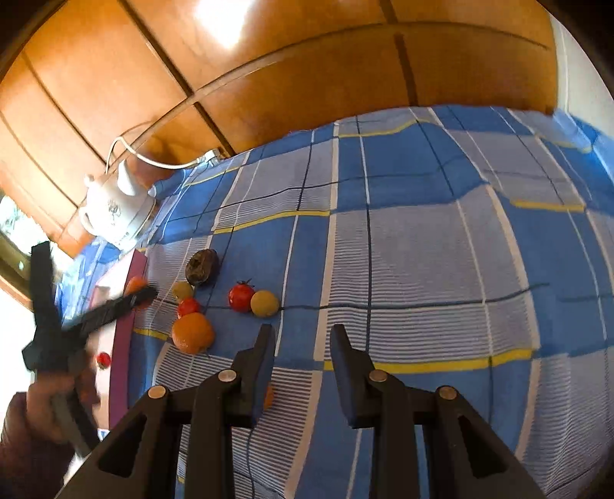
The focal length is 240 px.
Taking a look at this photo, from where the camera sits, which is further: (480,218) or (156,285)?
(156,285)

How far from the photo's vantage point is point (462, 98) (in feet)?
0.89

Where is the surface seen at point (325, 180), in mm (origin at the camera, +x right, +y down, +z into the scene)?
(28, -108, 277)

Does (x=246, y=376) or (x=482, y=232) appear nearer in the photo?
(x=246, y=376)

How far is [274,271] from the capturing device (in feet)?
0.76

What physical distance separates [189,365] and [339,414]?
0.505ft

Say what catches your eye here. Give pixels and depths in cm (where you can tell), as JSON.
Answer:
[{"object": "small orange", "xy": [268, 396]}, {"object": "blue checked cloth", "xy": [441, 269], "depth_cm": 16.8}, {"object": "dark fruit", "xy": [202, 266], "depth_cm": 24.9}]

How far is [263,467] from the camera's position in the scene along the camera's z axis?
0.12 m

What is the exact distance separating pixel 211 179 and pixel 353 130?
0.28 m

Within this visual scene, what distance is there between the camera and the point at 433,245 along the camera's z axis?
0.596 feet

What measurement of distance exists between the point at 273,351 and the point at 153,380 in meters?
0.20

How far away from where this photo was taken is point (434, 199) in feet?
0.67

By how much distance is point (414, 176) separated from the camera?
0.23m

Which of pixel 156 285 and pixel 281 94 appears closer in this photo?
pixel 156 285

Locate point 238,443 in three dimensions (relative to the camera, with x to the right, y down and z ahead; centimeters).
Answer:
(-5.0, 13.8, 14.2)

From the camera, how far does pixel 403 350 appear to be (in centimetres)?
14.8

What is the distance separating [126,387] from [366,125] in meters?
0.52

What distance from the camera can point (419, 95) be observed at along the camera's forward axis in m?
0.30
